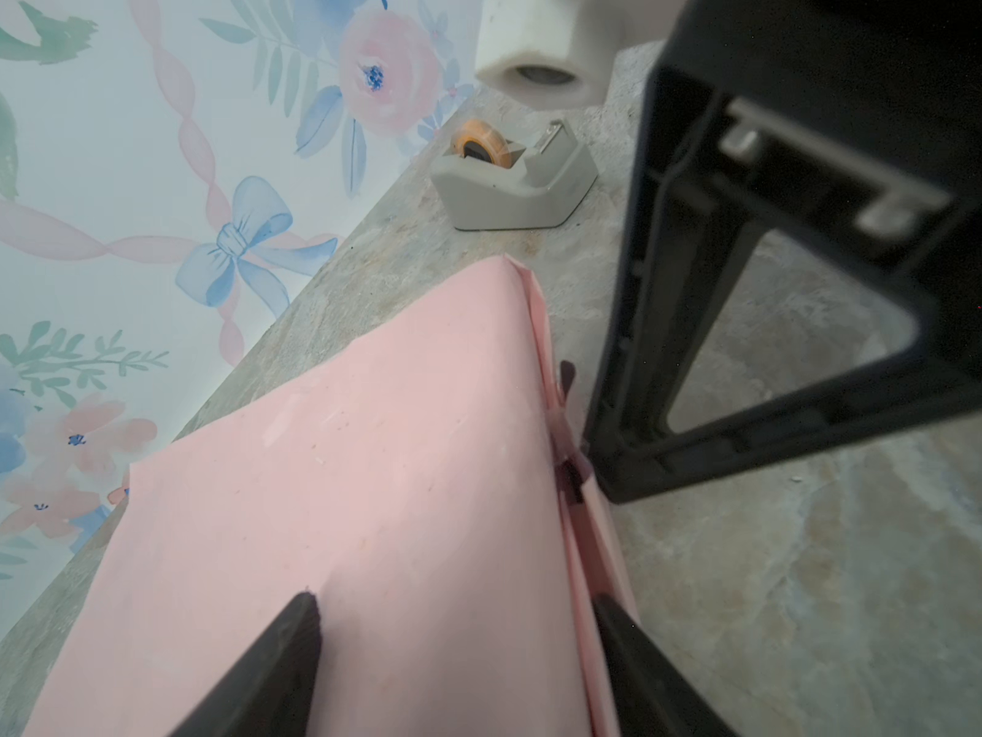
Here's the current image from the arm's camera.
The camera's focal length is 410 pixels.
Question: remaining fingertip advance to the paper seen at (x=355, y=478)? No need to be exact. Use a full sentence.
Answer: Along the gripper's pointing direction, the paper seen at (x=355, y=478) lies ahead of the fingertips by 3 centimeters.

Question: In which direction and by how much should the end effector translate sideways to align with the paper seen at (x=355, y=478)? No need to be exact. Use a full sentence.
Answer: Measured sideways from the fingers, the position of the paper seen at (x=355, y=478) is 3 centimeters left.

